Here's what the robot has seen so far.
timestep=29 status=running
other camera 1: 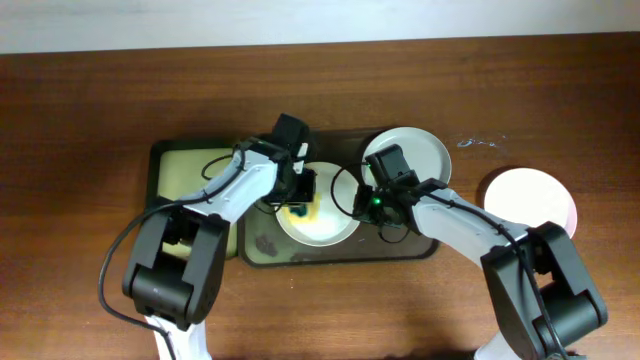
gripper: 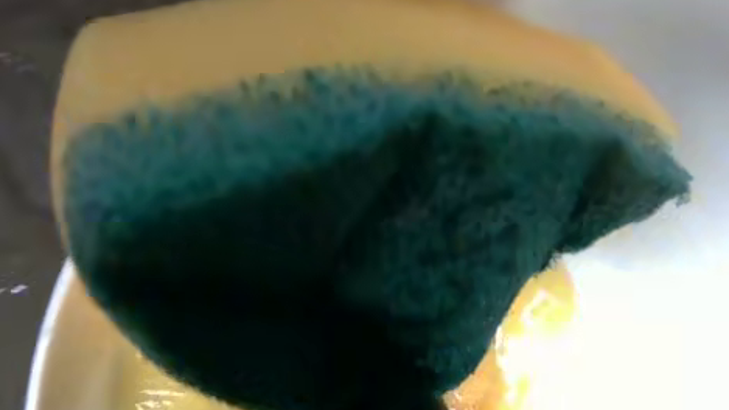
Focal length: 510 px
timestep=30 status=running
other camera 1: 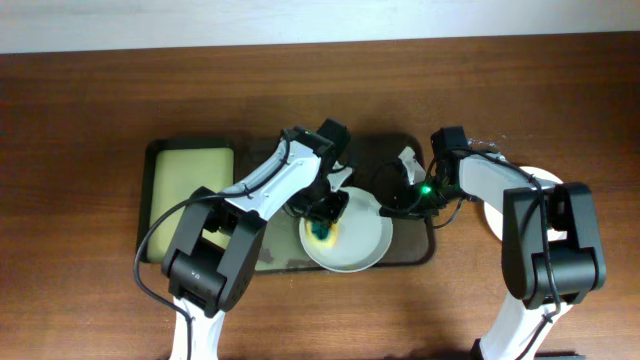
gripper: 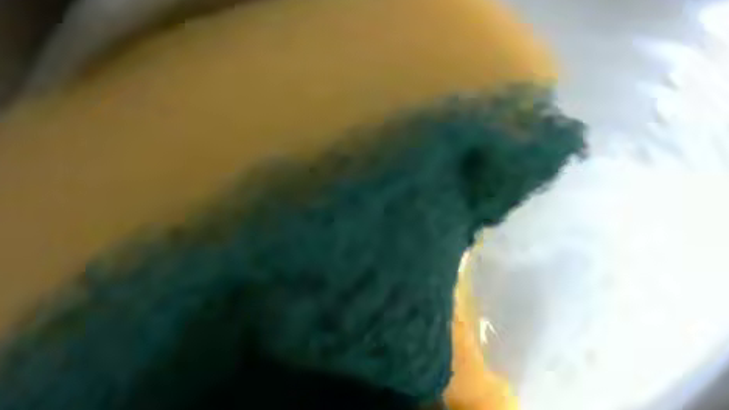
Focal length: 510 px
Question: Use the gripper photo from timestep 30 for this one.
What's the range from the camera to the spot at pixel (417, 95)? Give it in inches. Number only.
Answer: 3.0

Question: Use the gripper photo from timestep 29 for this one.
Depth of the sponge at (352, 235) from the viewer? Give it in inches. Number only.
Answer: 2.9

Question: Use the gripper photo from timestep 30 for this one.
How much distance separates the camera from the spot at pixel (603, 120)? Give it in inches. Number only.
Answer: 4.2

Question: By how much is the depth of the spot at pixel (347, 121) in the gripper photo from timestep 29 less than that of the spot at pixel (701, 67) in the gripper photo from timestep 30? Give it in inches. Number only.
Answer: 1.4

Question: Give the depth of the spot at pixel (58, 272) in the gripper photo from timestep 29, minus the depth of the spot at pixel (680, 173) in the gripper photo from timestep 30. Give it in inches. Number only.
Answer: -1.2

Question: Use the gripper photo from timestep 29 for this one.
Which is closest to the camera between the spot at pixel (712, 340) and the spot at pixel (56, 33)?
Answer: spot at pixel (56, 33)

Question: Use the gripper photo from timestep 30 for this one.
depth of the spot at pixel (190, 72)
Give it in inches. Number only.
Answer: 2.9

